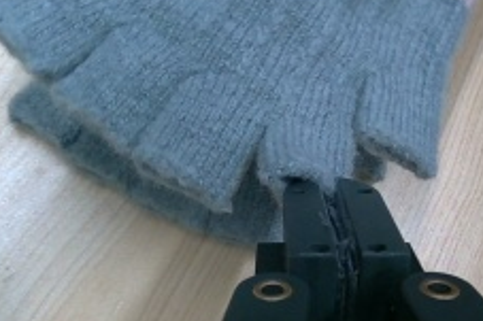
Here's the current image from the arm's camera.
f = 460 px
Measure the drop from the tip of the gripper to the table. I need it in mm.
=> ~47 millimeters
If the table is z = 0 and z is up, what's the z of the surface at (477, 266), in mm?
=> ~0 millimeters
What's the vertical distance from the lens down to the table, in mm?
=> ~144 millimeters
